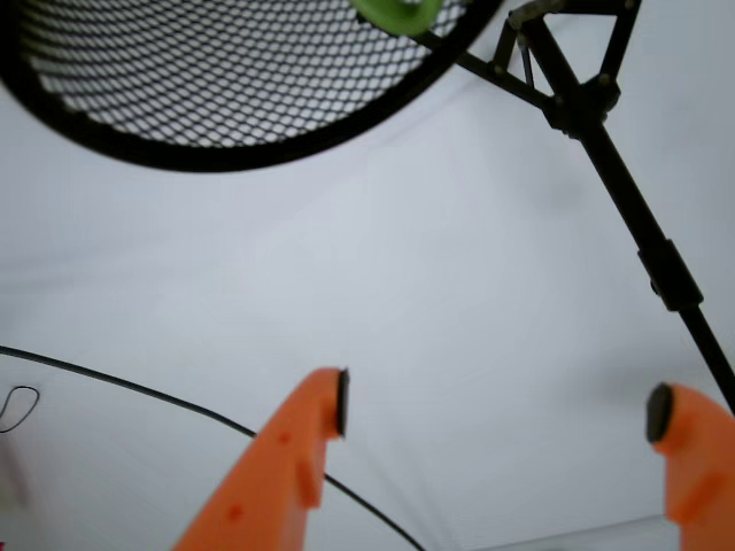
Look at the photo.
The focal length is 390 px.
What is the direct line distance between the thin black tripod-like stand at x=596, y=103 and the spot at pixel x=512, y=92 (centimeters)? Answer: 4.8 centimeters
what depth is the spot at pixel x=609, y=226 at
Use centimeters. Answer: 32.5 centimeters
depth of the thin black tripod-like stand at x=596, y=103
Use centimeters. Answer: 22.5 centimeters
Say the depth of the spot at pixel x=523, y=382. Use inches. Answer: 14.5 inches
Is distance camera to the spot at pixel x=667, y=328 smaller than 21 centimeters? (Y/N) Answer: N
